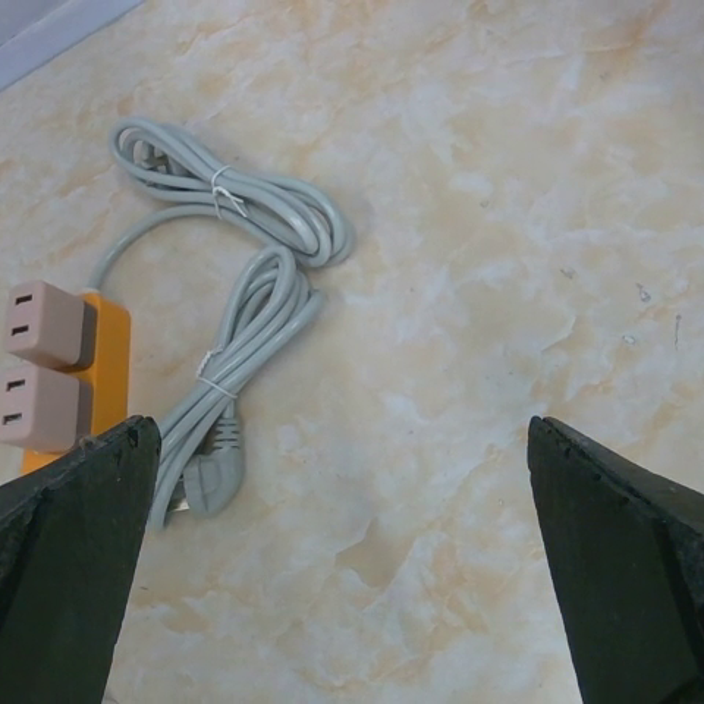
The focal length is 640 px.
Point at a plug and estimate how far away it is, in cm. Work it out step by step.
Location: (44, 396)
Endpoints: (35, 449), (52, 370)
Apparent size = √((52 − 35)² + (449 − 370)²) = 81 px
True size ≈ 4.2 cm
Distance from the camera = focal length × true size ÷ apparent size = 640 × 4.2 ÷ 81 = 33.2 cm
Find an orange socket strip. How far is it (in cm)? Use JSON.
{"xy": [104, 374], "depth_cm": 37.7}
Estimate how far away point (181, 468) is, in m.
0.330
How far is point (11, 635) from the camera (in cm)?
8.4
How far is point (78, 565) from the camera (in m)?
0.105
